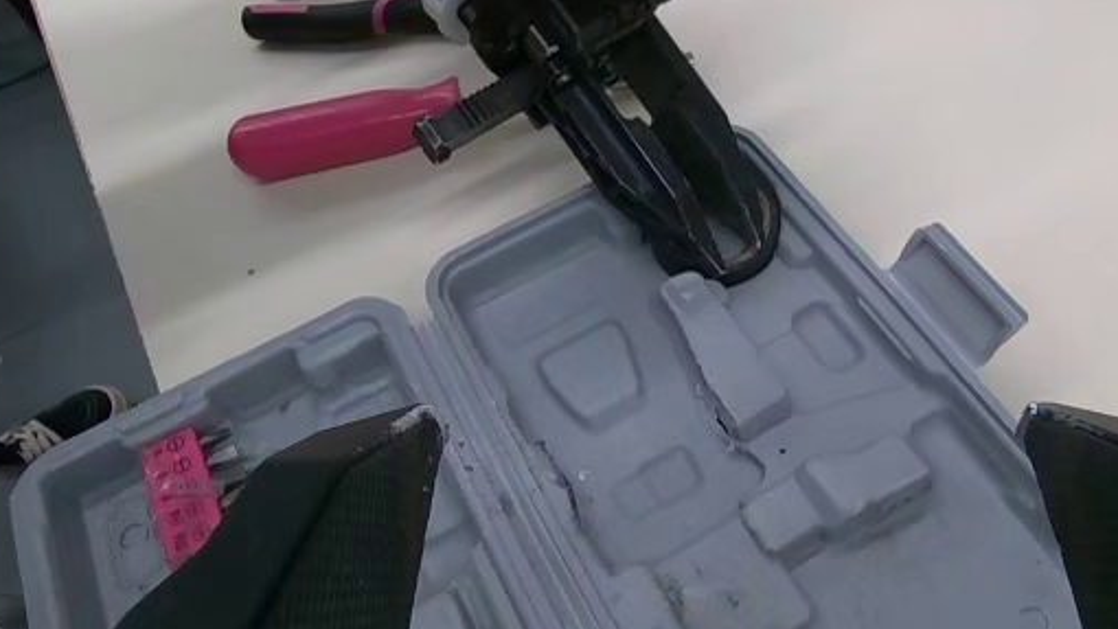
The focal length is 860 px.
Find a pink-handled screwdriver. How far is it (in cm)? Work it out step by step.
Pixel: (345, 130)
Opposite edges: (339, 99), (352, 163)
Size in pixels = √((352 - 339)² + (163 - 99)²) = 65 px
Actual size ≈ 2.3 cm
Depth = focal length × actual size / size in pixels = 860 × 2.3 / 65 = 30.4 cm
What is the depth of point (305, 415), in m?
0.25
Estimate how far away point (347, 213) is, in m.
0.30
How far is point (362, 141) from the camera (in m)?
0.30
